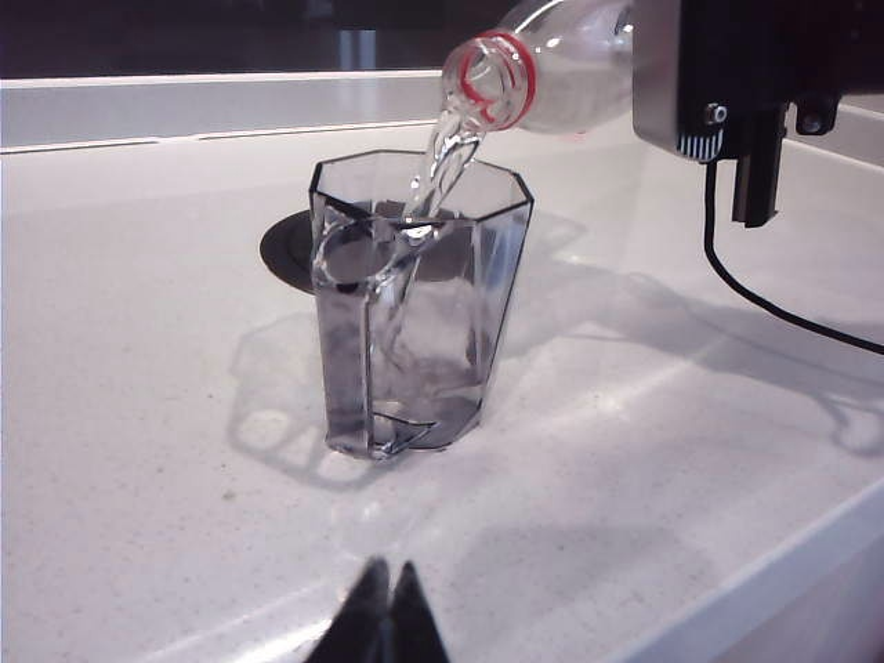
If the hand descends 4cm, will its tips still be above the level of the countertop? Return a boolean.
true
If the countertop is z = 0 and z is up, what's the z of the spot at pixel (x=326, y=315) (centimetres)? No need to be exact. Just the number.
8
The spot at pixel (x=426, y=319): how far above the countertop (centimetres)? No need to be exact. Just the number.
7
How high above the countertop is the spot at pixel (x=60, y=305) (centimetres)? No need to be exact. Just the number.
0
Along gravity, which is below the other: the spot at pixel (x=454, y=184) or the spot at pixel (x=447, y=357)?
spot at pixel (x=447, y=357)
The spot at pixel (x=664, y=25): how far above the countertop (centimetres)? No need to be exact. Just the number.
16
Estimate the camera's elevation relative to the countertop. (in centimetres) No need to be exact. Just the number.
17
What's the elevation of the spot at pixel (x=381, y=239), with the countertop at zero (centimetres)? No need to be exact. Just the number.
10
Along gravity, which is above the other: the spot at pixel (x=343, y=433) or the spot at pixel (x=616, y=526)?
spot at pixel (x=343, y=433)
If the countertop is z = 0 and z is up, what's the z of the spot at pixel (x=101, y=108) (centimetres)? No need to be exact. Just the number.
3
